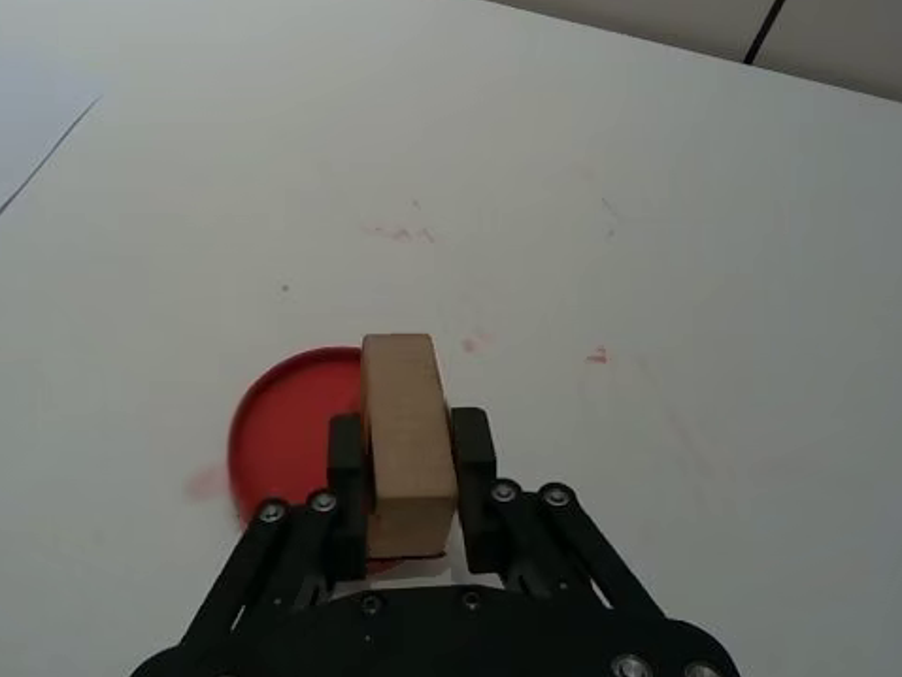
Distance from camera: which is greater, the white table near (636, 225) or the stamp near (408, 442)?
The white table.
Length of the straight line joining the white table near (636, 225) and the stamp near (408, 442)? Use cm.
About 16.6 cm.
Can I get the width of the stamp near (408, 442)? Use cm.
About 1.8 cm.
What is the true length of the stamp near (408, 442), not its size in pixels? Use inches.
About 2.0 in.
